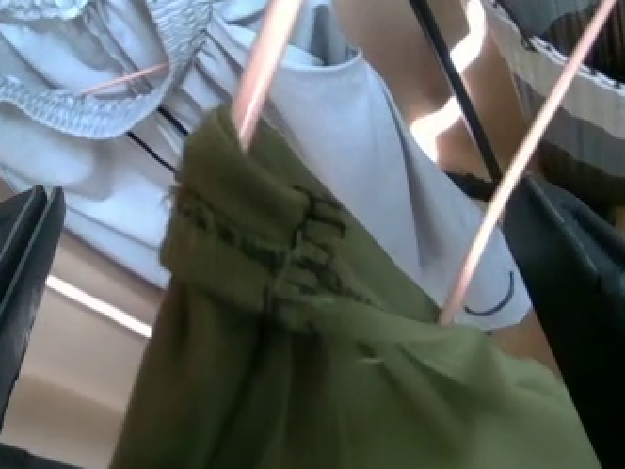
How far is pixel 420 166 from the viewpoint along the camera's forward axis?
0.613 meters

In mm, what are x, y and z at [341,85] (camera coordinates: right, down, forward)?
(20, -112, 466)

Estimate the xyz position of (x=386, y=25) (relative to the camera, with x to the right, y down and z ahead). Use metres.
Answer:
(0.129, -0.374, 1.112)

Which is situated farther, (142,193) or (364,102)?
(142,193)

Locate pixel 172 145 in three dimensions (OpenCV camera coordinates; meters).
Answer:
(-0.128, -0.080, 0.543)

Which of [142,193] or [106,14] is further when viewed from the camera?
[142,193]

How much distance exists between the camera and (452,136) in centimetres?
131.1

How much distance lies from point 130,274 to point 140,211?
140 mm

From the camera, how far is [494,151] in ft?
4.169

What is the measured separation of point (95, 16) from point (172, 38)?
0.102m

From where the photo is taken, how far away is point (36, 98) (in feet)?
1.652

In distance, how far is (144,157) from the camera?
589mm

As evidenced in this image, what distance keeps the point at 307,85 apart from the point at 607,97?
599 mm

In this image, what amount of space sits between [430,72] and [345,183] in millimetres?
791

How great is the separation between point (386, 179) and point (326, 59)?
147mm

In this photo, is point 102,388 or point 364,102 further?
point 102,388

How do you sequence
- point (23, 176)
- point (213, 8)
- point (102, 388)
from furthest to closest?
1. point (102, 388)
2. point (23, 176)
3. point (213, 8)

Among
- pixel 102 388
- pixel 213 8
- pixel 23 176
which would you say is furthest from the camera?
pixel 102 388

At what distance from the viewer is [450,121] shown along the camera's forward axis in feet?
4.285

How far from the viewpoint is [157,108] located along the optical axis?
0.490 m

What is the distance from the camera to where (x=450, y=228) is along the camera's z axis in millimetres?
713

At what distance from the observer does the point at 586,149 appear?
40.69 inches

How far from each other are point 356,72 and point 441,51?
1.717ft
